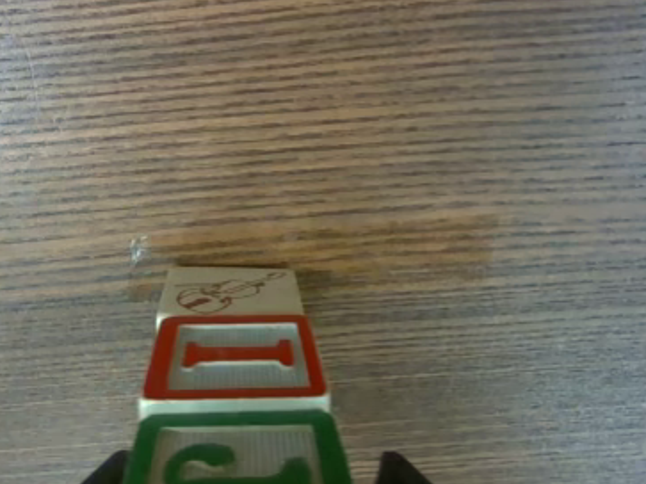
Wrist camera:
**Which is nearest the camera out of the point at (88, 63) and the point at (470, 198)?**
The point at (88, 63).

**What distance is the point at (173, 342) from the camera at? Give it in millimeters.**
About 105 millimeters.

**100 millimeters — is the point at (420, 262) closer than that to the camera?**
No.

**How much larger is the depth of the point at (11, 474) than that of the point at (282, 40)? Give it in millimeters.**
About 25 millimeters.

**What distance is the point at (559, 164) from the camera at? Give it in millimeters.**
About 146 millimeters.

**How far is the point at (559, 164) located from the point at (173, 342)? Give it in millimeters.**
About 101 millimeters.

